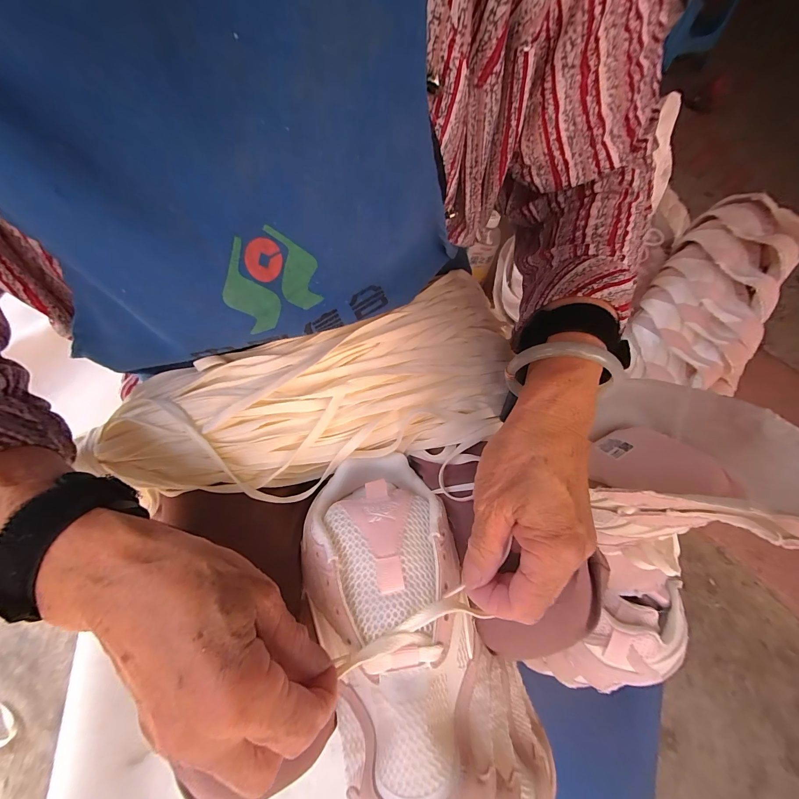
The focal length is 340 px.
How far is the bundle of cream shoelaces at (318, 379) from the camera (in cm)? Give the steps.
Edge pixels: (75, 466), (499, 321)
True span ≈ 36.5 cm
Span in pixels = √((499 - 75)² + (466 - 321)²) = 448 px
Distance = focal length × true span / span in pixels = 340 × 36.5 / 448 = 27.7 cm
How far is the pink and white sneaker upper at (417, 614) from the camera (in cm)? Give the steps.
Edge pixels: (385, 457), (454, 798)
True span ≈ 22.8 cm
Span in pixels = √((454 - 385)² + (798 - 457)²) = 348 px
Distance = focal length × true span / span in pixels = 340 × 22.8 / 348 = 22.3 cm
